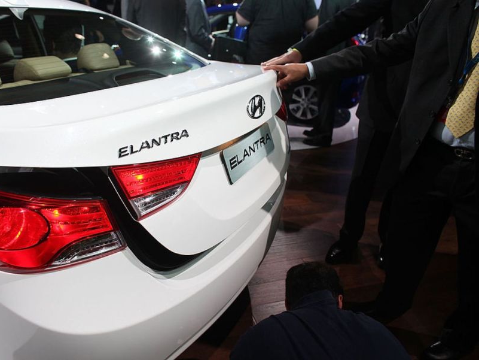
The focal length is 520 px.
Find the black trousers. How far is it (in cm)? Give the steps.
Location: (365, 184)
Opposite edges: (354, 247), (373, 128)
Apparent span = sqrt((373 - 354)^2 + (247 - 128)^2) = 121 px
True span ≈ 72.2 cm
Distance = focal length * true span / apparent span = 520 * 72.2 / 121 = 310.3 cm
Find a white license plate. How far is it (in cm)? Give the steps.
Location: (247, 153)
Opposite edges: (226, 172), (270, 131)
Apparent span = sqrt((270 - 226)^2 + (172 - 131)^2) = 60 px
True span ≈ 24.8 cm
Distance = focal length * true span / apparent span = 520 * 24.8 / 60 = 214.9 cm
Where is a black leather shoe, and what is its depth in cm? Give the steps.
Location: (441, 352)
Opposite edges: (423, 351), (466, 354)
Apparent span = sqrt((466 - 423)^2 + (354 - 351)^2) = 43 px
True span ≈ 21.7 cm
Distance = focal length * true span / apparent span = 520 * 21.7 / 43 = 262.4 cm
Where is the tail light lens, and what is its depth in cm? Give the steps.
Location: (155, 182)
Opposite edges: (124, 193), (197, 165)
Apparent span = sqrt((197 - 124)^2 + (193 - 165)^2) = 78 px
True span ≈ 27.0 cm
Distance = focal length * true span / apparent span = 520 * 27.0 / 78 = 180.0 cm
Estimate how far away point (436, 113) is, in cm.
224.0
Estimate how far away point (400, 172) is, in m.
2.446
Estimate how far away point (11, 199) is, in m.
1.655
